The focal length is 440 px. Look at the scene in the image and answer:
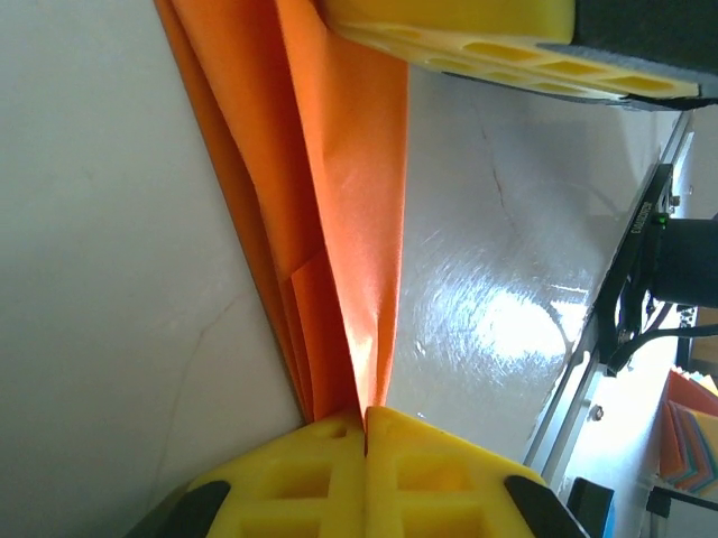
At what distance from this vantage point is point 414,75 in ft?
0.330

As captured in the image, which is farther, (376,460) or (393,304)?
(393,304)

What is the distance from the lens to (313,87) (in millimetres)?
75

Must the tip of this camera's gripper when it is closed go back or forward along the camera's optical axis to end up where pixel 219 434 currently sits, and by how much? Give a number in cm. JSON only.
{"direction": "back", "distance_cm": 2.0}

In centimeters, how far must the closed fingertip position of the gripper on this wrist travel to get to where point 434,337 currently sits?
3.8

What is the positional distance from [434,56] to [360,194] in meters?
0.029

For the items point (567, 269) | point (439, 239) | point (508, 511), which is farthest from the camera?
point (567, 269)

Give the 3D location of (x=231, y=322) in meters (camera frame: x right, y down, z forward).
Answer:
(-0.021, 0.009, 0.072)

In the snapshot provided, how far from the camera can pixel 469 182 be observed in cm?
12.6

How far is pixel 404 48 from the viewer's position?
0.080 metres

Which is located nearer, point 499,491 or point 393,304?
point 499,491

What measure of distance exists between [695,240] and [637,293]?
51 mm

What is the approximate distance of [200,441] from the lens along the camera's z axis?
0.070m

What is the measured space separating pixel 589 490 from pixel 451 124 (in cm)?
23.6

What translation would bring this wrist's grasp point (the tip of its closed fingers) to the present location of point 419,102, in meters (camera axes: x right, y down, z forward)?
(0.012, -0.074, 0.009)

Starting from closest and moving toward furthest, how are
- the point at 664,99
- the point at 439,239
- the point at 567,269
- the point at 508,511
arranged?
the point at 508,511 → the point at 664,99 → the point at 439,239 → the point at 567,269

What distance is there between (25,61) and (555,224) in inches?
7.27

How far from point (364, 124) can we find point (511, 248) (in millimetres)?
87

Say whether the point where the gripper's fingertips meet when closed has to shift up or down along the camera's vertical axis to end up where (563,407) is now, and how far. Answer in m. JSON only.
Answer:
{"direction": "down", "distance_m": 0.040}

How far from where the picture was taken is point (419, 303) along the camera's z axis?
0.373ft

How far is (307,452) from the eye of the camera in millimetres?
72

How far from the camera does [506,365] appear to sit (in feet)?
0.540

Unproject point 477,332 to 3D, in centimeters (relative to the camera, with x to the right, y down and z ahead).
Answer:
(3.8, 2.1, 14.2)

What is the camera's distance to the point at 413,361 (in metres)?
0.115

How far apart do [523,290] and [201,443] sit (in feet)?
0.435

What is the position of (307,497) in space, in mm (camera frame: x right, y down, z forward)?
(-8, 37, 71)

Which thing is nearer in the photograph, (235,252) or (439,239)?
(235,252)
